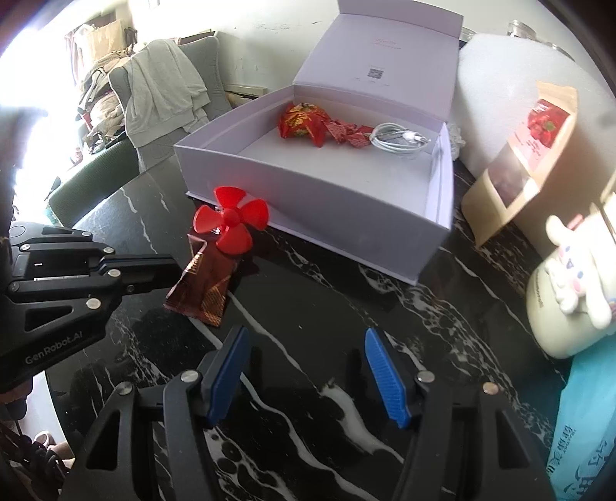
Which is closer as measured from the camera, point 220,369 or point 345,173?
point 220,369

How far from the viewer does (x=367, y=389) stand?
4.83 inches

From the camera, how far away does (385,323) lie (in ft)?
0.478

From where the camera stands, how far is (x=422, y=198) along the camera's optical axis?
211 millimetres

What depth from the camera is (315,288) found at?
0.521 ft

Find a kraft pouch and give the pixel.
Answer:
[527,161]

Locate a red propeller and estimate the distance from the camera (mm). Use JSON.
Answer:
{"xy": [231, 219], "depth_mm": 152}

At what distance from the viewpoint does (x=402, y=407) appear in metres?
0.064

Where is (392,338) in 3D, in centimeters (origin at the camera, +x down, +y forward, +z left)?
(4.6, 14.0, -5.5)

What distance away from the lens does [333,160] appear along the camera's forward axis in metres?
0.240

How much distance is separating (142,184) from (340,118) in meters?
0.281

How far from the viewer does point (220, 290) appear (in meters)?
0.148

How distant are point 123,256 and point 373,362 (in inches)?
5.91

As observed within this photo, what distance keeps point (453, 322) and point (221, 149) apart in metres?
0.268

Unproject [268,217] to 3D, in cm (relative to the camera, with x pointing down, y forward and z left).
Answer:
(-3.6, 16.8, 2.8)

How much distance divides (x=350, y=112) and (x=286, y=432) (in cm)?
35.6

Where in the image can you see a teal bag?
[585,423]

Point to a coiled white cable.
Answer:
[397,140]

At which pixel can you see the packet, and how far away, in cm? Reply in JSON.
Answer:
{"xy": [203, 285], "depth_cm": 14.3}

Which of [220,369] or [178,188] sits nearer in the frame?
[220,369]

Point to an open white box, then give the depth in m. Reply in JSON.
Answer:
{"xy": [308, 200], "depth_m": 0.148}

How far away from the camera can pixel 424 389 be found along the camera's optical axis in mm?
67

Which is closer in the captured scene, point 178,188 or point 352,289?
point 352,289
